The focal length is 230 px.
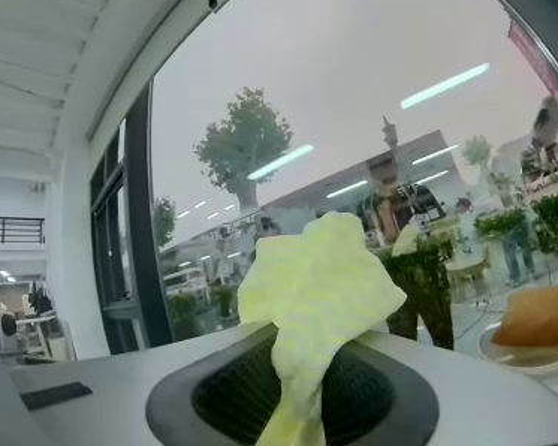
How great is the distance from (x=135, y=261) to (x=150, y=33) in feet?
4.040

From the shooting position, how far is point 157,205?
1111mm

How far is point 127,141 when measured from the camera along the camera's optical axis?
1.086m

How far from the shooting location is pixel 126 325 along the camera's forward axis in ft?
4.878

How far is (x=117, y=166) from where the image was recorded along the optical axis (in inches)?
44.97

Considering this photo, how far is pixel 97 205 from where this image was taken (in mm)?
1443

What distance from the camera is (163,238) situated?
1081 mm

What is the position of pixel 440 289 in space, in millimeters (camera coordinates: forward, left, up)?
(477, -403, -178)

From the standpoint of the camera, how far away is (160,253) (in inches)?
42.09

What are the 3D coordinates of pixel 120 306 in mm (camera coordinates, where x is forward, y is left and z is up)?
(1235, 982, -520)

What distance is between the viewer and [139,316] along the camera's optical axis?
938 mm

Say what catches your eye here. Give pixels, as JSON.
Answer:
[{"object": "crumpled pale yellow cloth", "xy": [311, 298]}]
